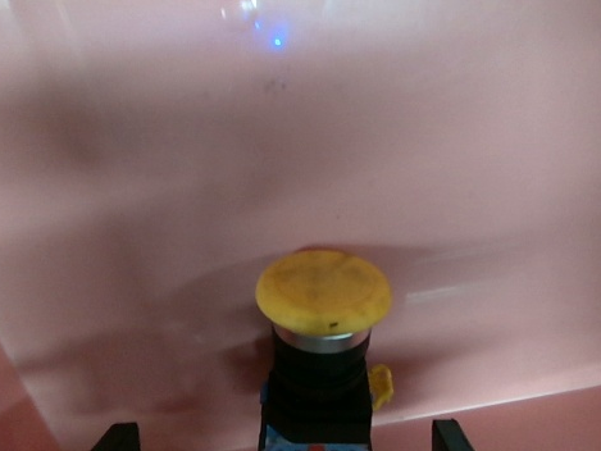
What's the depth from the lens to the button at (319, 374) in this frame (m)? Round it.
approximately 0.16 meters
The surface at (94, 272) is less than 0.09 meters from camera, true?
no
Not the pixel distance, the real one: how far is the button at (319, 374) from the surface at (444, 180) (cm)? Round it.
approximately 7 centimeters
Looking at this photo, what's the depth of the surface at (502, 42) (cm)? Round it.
approximately 14 centimeters
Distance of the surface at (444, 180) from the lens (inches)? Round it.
approximately 6 inches
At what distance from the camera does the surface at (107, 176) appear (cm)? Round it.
approximately 16 centimeters
